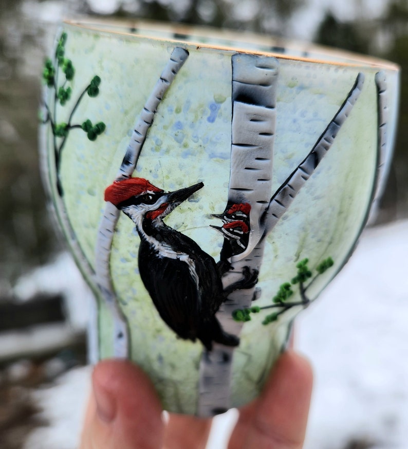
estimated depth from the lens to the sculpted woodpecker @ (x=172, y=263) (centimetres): 16.8
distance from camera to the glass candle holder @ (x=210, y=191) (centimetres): 15.5
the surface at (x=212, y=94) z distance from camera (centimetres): 14.9
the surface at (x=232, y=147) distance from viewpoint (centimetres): 15.2
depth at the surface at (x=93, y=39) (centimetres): 15.6
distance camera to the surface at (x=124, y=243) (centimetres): 16.9
